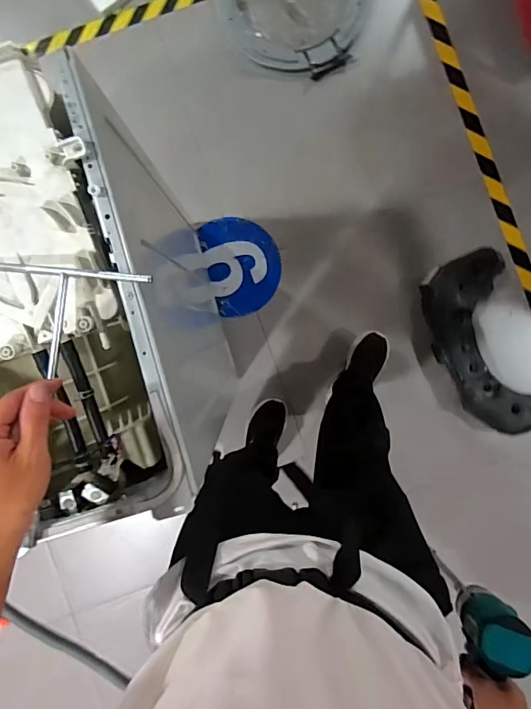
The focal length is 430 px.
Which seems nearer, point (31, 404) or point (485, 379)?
point (31, 404)

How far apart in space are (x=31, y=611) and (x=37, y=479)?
3.851 feet

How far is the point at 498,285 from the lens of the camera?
1220mm

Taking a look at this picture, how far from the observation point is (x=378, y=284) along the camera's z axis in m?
1.208

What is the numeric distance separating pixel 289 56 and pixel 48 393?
119.9 centimetres

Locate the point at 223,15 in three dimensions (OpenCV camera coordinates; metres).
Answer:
(-0.118, -0.956, 1.120)

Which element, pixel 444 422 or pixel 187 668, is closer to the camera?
pixel 187 668

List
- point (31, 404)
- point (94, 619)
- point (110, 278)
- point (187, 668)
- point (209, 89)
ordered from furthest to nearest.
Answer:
point (94, 619)
point (209, 89)
point (110, 278)
point (31, 404)
point (187, 668)

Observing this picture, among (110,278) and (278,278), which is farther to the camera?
(278,278)

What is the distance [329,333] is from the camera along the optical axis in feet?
4.037

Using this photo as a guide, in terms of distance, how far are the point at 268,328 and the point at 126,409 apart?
26.62 inches

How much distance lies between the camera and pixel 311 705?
0.254m

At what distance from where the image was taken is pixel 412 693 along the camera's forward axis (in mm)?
307

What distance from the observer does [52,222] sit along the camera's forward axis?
44.4 centimetres

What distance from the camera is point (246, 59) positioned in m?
1.148

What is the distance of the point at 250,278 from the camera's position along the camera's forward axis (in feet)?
4.008

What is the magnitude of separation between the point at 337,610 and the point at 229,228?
40.51 inches

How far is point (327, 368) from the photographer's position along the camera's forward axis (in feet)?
4.088

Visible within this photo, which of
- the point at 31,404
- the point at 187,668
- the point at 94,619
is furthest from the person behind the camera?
the point at 94,619

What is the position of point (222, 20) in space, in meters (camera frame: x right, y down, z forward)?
(-0.122, -0.947, 1.126)

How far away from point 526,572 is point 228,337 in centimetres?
116.2

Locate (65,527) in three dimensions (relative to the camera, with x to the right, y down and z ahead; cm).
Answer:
(-20.5, 17.4, 45.6)

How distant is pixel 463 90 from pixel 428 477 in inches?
44.02
